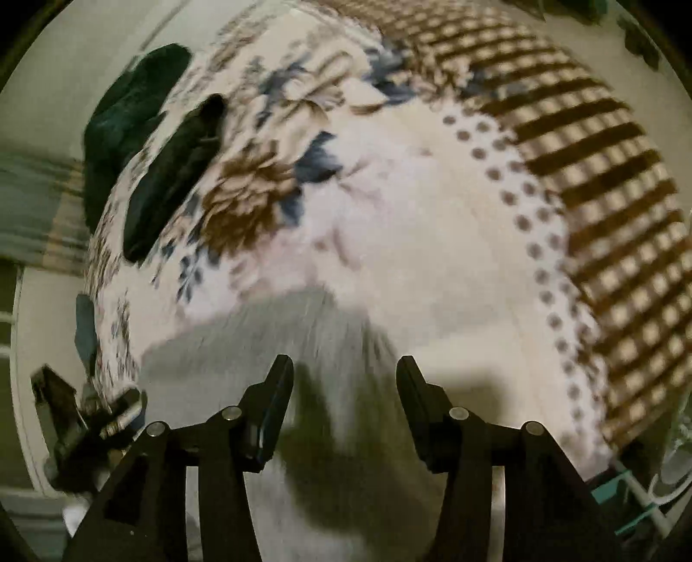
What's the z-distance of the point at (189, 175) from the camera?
The range from the camera to the point at (189, 175) is 29.7cm.

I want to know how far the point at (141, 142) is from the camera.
The distance from the camera to the point at (141, 142) comes out to 75.5cm.

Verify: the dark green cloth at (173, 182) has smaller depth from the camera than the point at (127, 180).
Yes.

